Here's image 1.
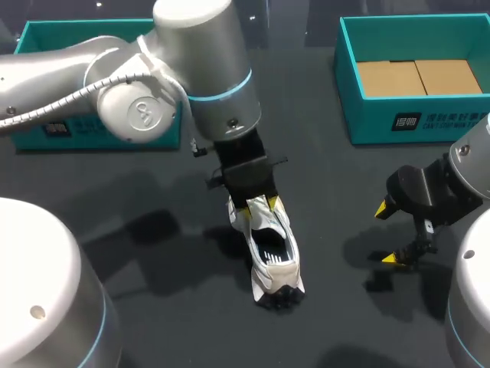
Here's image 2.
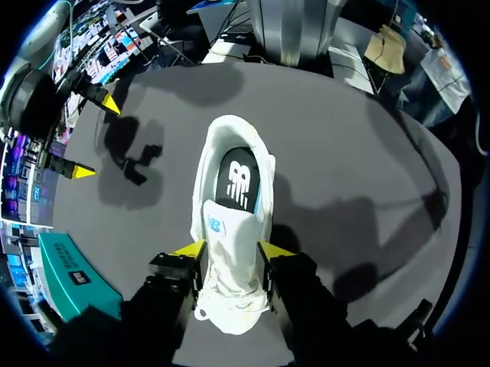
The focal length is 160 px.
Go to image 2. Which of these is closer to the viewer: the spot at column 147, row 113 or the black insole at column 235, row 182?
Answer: Out of the spot at column 147, row 113 and the black insole at column 235, row 182, closest to the camera is the black insole at column 235, row 182.
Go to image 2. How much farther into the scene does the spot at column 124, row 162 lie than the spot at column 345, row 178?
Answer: The spot at column 124, row 162 is more remote from the camera than the spot at column 345, row 178 by 7.7 centimeters.
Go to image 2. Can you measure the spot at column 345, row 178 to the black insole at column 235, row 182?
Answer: Taking depth into account, the spot at column 345, row 178 and the black insole at column 235, row 182 are 17.8 centimeters apart.
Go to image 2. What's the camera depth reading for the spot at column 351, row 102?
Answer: The camera is separated from the spot at column 351, row 102 by 24.6 centimeters.
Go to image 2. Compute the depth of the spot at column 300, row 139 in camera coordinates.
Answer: The distance between the camera and the spot at column 300, row 139 comes out to 24.9 centimeters.
